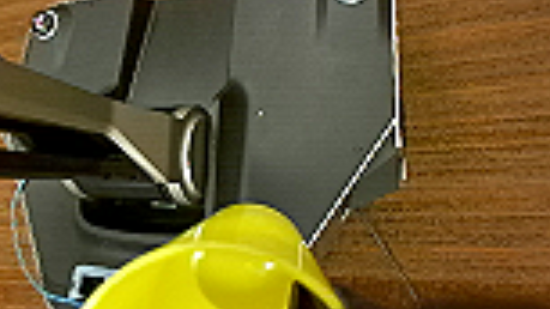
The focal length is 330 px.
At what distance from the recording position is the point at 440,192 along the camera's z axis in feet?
2.123

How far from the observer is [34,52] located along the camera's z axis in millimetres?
577

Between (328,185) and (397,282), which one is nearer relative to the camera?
(328,185)

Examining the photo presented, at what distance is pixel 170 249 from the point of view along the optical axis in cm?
12.7

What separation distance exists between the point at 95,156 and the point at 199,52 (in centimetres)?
27.2

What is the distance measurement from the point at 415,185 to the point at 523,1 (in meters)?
0.404

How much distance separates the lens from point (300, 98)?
0.433 metres

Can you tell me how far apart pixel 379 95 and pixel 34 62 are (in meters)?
0.591

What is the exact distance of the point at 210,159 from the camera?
0.397 metres

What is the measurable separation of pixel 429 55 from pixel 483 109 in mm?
147

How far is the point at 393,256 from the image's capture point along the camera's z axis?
0.673 meters

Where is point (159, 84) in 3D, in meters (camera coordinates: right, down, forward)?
(-0.190, -0.116, 0.533)

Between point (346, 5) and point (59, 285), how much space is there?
0.575m

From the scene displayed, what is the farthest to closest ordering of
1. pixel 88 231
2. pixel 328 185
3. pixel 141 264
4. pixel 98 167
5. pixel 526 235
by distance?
pixel 526 235
pixel 88 231
pixel 328 185
pixel 98 167
pixel 141 264

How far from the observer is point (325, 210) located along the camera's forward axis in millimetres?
396

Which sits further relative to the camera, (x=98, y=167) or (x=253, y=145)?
(x=253, y=145)

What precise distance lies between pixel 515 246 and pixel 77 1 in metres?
0.927

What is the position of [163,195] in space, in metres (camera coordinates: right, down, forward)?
(-0.131, 0.049, 0.379)

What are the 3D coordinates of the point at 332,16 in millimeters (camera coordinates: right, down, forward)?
(79, -191, 448)

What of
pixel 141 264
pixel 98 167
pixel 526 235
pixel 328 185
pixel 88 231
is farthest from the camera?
pixel 526 235

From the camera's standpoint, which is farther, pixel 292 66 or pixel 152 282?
pixel 292 66

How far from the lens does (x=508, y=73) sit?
0.628m

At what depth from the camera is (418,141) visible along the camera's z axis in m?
0.670
